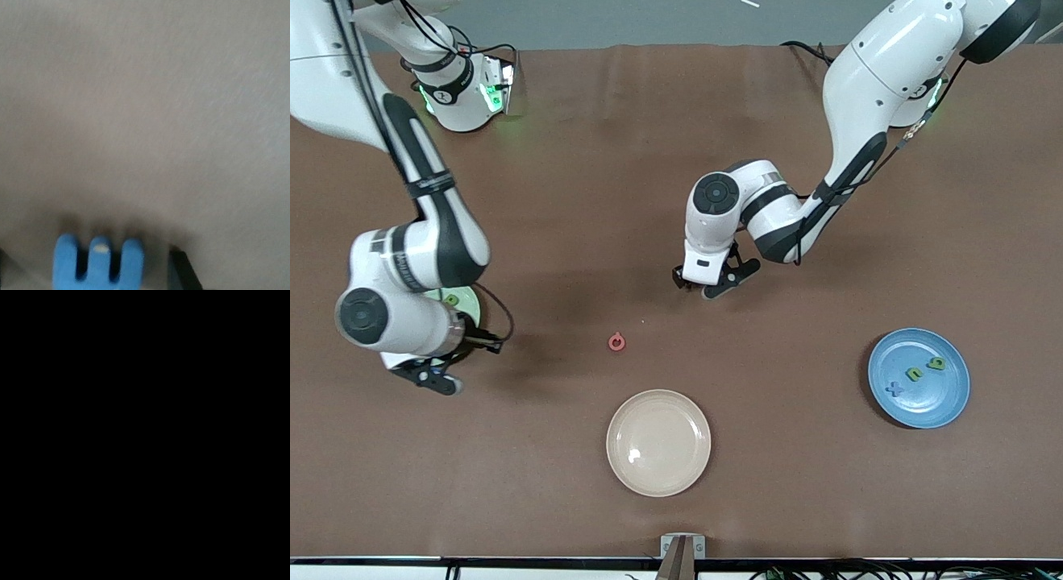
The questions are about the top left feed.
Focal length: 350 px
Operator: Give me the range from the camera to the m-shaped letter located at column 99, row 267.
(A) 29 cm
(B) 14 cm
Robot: B
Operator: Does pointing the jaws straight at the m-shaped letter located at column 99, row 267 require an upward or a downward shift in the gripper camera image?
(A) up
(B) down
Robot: A
